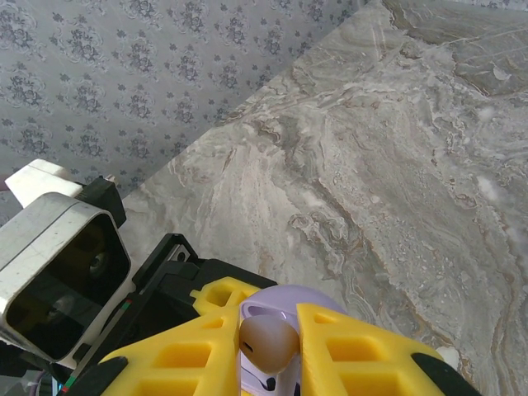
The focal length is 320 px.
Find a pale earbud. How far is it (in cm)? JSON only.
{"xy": [270, 342], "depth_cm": 8.5}
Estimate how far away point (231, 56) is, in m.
0.625
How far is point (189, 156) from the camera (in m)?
0.608
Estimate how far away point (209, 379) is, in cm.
5.7
